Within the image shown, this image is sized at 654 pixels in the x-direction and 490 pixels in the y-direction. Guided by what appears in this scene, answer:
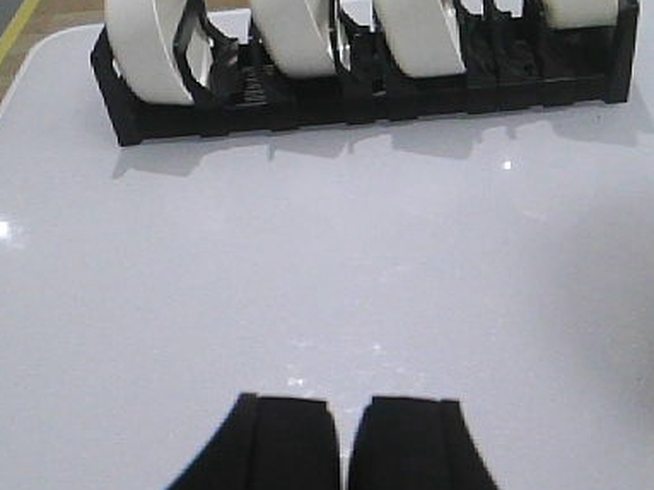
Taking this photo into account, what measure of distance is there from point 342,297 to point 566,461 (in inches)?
6.73

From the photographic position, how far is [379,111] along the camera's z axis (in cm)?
65.6

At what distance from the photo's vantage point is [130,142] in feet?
2.226

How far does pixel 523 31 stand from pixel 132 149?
1.096 feet

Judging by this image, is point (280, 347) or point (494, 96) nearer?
point (280, 347)

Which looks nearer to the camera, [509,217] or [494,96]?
[509,217]

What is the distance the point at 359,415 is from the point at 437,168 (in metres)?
0.227

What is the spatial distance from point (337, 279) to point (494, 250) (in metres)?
0.103

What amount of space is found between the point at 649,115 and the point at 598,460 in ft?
1.027

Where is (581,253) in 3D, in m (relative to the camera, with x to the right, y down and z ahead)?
(0.161, 0.005, 0.527)

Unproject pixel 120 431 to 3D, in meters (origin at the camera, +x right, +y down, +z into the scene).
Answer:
(-0.114, 0.103, 0.466)

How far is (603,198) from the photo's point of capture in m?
0.563

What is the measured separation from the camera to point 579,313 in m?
0.489

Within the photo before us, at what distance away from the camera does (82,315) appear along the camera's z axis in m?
0.541

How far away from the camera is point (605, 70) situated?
632 mm

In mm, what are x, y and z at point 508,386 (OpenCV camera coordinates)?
(99, 78, 456)

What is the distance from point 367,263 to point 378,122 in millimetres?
163

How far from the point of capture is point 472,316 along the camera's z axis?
19.58 inches

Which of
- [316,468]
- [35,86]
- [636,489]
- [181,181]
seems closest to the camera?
[316,468]

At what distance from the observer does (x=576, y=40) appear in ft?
2.124

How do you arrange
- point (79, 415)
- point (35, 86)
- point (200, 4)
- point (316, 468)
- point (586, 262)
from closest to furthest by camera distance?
point (316, 468)
point (79, 415)
point (586, 262)
point (200, 4)
point (35, 86)

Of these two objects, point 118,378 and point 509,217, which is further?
point 509,217

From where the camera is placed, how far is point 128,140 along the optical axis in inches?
26.67
